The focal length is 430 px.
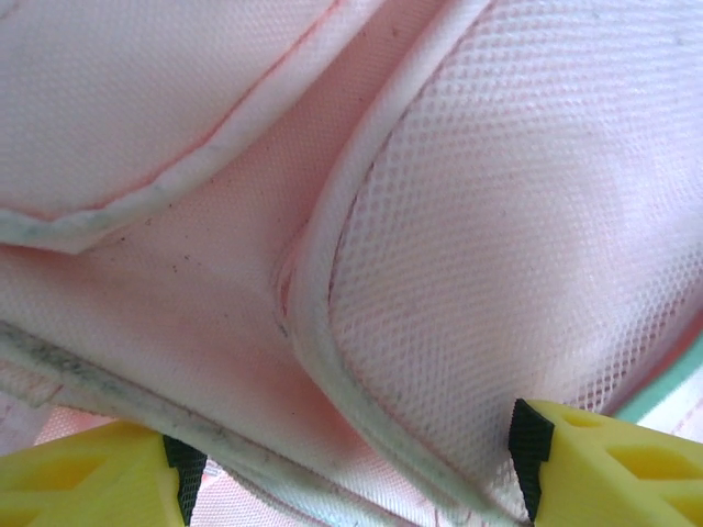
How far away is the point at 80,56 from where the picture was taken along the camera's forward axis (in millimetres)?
66

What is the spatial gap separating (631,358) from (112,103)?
0.124 m

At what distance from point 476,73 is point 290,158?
0.123ft

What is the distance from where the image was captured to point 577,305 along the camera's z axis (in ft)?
0.317

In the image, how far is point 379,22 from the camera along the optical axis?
0.262 ft

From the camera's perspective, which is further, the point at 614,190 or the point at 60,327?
the point at 614,190

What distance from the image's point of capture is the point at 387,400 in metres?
0.081

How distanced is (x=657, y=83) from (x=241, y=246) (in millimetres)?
94

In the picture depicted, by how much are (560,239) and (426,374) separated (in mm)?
41

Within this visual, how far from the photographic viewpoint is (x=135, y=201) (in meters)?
0.071

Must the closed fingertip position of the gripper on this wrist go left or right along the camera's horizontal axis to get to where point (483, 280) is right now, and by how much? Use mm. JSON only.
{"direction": "right", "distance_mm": 26}

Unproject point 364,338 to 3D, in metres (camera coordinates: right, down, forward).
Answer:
(0.002, 0.014, 0.079)

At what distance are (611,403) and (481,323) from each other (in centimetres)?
4.6

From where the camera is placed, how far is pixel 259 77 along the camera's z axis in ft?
0.245

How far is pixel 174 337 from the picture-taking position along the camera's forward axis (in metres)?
0.077

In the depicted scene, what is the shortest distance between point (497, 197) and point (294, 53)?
0.047m

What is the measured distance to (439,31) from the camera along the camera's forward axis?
0.076m

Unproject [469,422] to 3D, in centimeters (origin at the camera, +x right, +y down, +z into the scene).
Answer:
(2.5, 3.3, 9.0)

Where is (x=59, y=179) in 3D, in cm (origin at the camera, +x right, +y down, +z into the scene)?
(-4.6, -1.3, 6.8)

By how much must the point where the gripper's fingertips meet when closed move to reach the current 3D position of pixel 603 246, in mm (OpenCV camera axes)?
(55, -39, 3)

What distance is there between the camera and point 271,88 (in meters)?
0.075

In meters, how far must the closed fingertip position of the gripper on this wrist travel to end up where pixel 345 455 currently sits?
0.007
